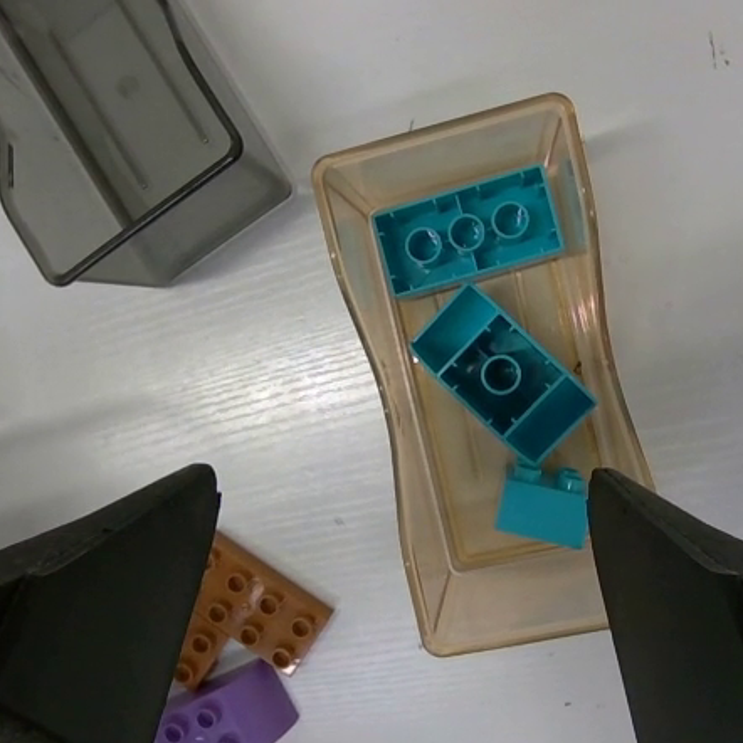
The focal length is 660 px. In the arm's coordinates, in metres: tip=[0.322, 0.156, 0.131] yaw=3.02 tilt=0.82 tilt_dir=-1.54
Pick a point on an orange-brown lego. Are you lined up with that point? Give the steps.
Orange-brown lego: pixel (247, 600)
Going straight down, the gripper lands at: (458, 428)
Offset right in the picture ≈ -0.086 m
Offset up in the picture ≈ -0.073 m
Picture right, in the arm's axes = (cos(yaw), sin(yaw)) = (cos(3.02), sin(3.02)) = (-0.993, 0.121)
Picture up, in the arm's axes = (-sin(yaw), cos(yaw)) = (-0.121, -0.993)
Move = offset right · picture right + offset up · picture up = -0.086 · (-0.993, 0.121) + (-0.073) · (-0.121, -0.993) = (0.094, 0.062) m
Target = tip + move = (0.322, 0.156) + (0.094, 0.062) = (0.416, 0.218) m
Distance to move = √(0.094² + 0.062²) = 0.113 m
Lined up (within 0.02 m)? 0.113 ≥ 0.02, so no
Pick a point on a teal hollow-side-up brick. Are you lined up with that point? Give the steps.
Teal hollow-side-up brick: pixel (474, 348)
Going straight down, the gripper lands at: (458, 428)
Offset right in the picture ≈ 0.009 m
Offset up in the picture ≈ 0.031 m
Picture right, in the arm's axes = (cos(yaw), sin(yaw)) = (cos(3.02), sin(3.02)) = (-0.993, 0.121)
Picture up, in the arm's axes = (-sin(yaw), cos(yaw)) = (-0.121, -0.993)
Move = offset right · picture right + offset up · picture up = 0.009 · (-0.993, 0.121) + 0.031 · (-0.121, -0.993) = (-0.013, -0.030) m
Target = tip + move = (0.322, 0.156) + (-0.013, -0.030) = (0.309, 0.126) m
Distance to move = √((-0.013)² + (-0.030)²) = 0.033 m
Lined up (within 0.02 m)? 0.033 ≥ 0.02, so no
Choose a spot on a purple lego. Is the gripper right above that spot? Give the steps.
Purple lego: pixel (221, 723)
Going straight down, the gripper lands at: (458, 428)
Offset right in the picture ≈ -0.094 m
Offset up in the picture ≈ -0.121 m
Picture right, in the arm's axes = (cos(yaw), sin(yaw)) = (cos(3.02), sin(3.02)) = (-0.993, 0.121)
Picture up, in the arm's axes = (-sin(yaw), cos(yaw)) = (-0.121, -0.993)
Move = offset right · picture right + offset up · picture up = -0.094 · (-0.993, 0.121) + (-0.121) · (-0.121, -0.993) = (0.108, 0.109) m
Target = tip + move = (0.322, 0.156) + (0.108, 0.109) = (0.430, 0.265) m
Distance to move = √(0.108² + 0.109²) = 0.153 m
Lined up (within 0.02 m)? 0.153 ≥ 0.02, so no
